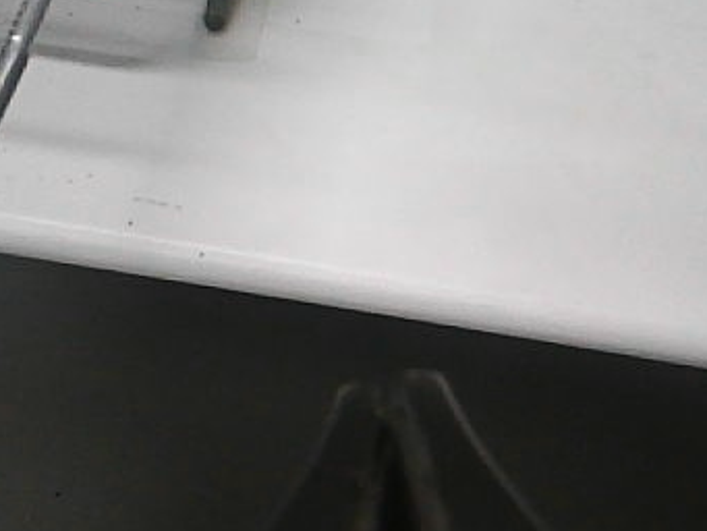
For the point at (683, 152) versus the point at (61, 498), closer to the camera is the point at (683, 152).
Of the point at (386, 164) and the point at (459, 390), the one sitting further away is the point at (459, 390).
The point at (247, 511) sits 117.6 centimetres from the camera.
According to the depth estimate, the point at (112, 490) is 119.0 centimetres from the camera.
